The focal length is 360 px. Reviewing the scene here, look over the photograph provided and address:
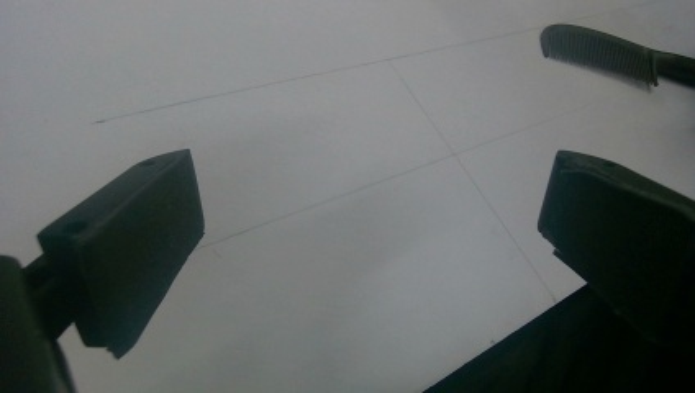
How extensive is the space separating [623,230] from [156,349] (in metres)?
0.172

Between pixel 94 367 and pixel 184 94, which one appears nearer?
pixel 94 367

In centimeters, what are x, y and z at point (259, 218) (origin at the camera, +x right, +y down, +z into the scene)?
(-4.7, 1.2, 19.1)

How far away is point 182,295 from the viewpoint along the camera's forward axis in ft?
0.542

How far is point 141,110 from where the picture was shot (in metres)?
0.207

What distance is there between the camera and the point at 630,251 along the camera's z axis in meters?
0.071

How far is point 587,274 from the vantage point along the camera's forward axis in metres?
0.081

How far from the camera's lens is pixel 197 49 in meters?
0.238

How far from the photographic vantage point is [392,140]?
0.771ft

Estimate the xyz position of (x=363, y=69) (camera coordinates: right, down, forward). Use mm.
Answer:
(11, -94, 261)

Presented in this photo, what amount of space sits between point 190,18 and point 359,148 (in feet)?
0.505

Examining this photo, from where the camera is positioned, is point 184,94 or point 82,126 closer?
point 82,126

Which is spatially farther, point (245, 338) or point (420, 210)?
point (420, 210)

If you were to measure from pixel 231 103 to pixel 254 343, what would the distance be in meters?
0.142

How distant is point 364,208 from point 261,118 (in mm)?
86

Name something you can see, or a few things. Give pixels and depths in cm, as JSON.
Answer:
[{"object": "comb", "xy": [600, 49], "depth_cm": 33.6}]

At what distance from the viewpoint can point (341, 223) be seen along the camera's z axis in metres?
0.199

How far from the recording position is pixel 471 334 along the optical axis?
18.4cm
